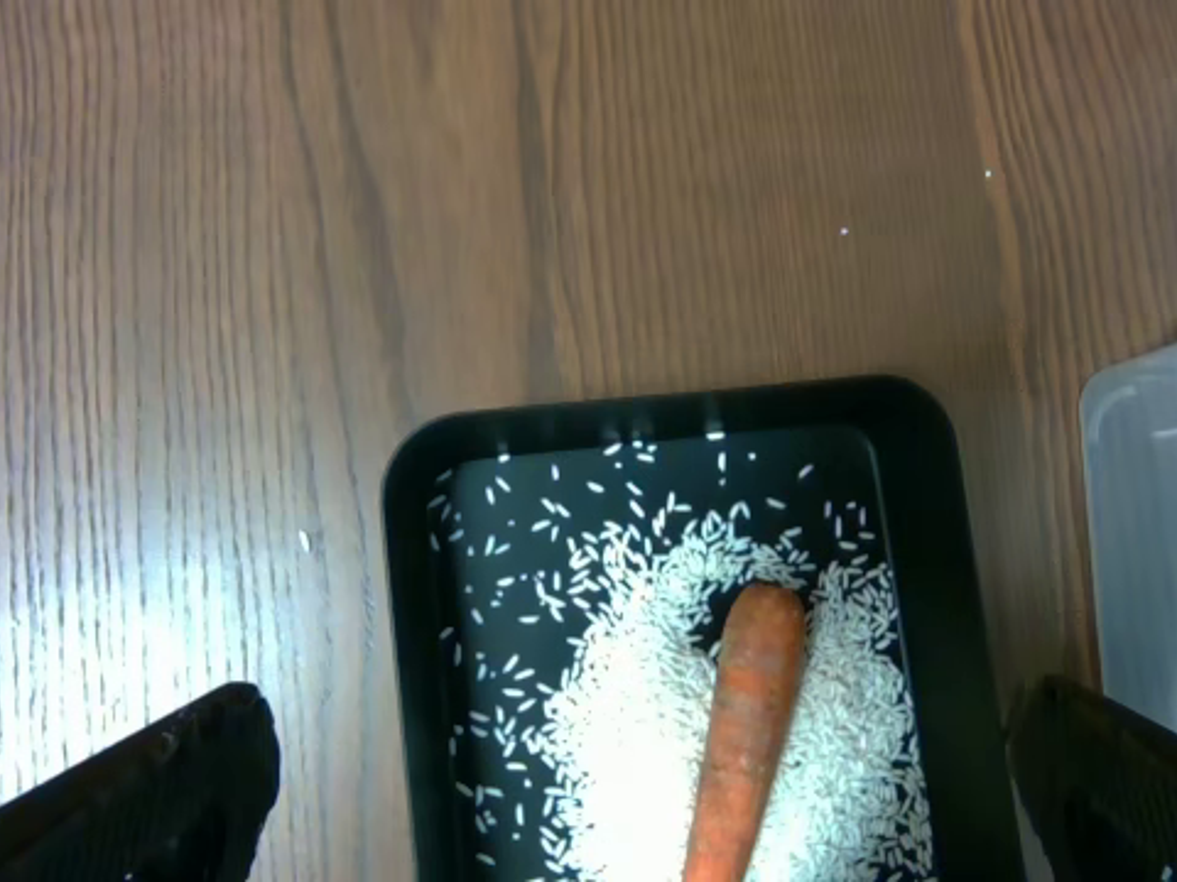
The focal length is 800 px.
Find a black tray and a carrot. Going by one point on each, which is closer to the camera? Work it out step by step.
Black tray: pixel (864, 427), depth ≈ 30.0 cm
Carrot: pixel (766, 623), depth ≈ 26.5 cm
Compare the depths: 26.5 < 30.0
Closer: carrot
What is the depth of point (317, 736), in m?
0.260
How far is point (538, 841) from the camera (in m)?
0.266
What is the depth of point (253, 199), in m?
0.279
